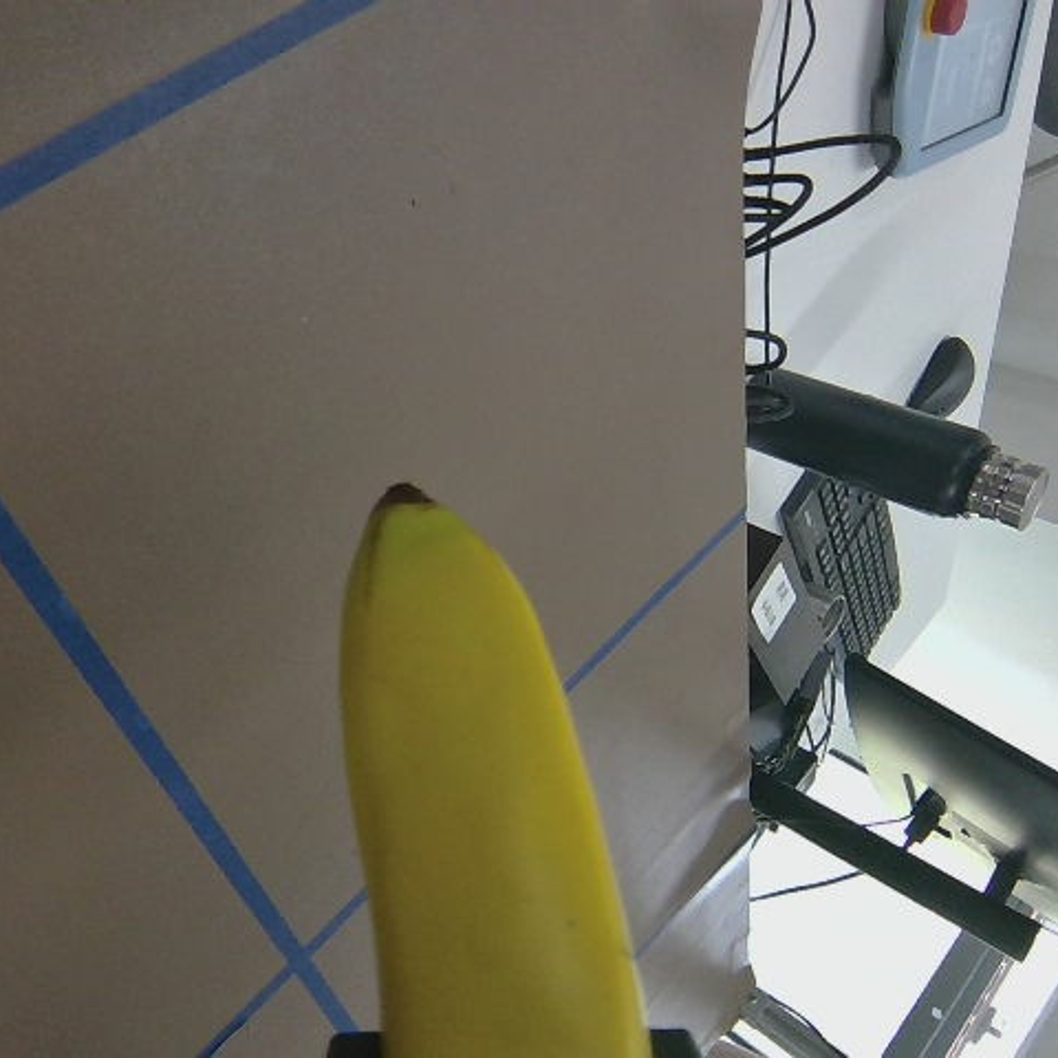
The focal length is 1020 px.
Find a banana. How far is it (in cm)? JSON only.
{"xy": [505, 957], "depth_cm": 13.7}
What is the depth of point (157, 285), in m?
0.32
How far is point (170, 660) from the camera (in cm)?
38.1
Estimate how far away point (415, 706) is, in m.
0.15
